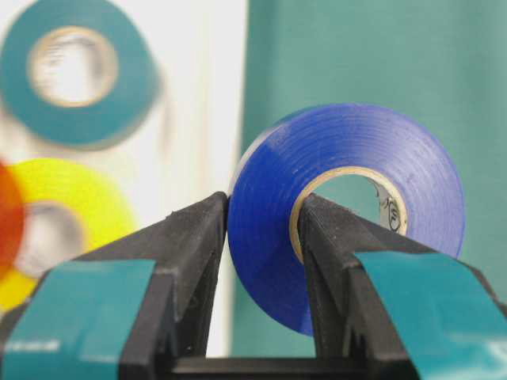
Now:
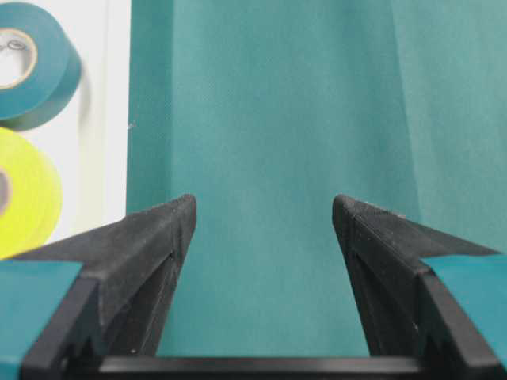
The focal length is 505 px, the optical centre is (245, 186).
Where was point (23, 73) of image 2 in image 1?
[97, 82]
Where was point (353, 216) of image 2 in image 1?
on the gripper
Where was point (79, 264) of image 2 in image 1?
on the gripper
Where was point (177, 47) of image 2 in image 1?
[282, 69]
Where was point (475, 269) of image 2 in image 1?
on the gripper
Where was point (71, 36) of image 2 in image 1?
[155, 35]
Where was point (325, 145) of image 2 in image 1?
hidden
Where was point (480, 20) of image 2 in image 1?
out of view
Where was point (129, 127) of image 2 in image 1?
hidden
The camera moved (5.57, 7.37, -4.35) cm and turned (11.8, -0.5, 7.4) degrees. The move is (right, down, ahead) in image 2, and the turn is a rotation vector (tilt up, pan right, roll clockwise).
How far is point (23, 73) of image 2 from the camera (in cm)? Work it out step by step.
In image 1: (97, 82)
Lens distortion: small
With the camera's turn undone = (97, 82) rotated by (-11.8, 0.5, -7.4) degrees = (99, 206)
Disparity in y = 206 − 73 = 133 px
Pixels from centre = 206 − 186 = 20 px
Depth = (focal length × move down − pixels from centre × move ahead) / disparity = (505 × 7.37 − 20 × (-4.35)) / 133 = (3721.85 − (-87)) / 133 = 3808.85 / 133 = 28.6 cm
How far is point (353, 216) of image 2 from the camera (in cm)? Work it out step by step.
In image 1: it moves with the camera, so can't triangulate
Depth by eye ≈ 13.8 cm
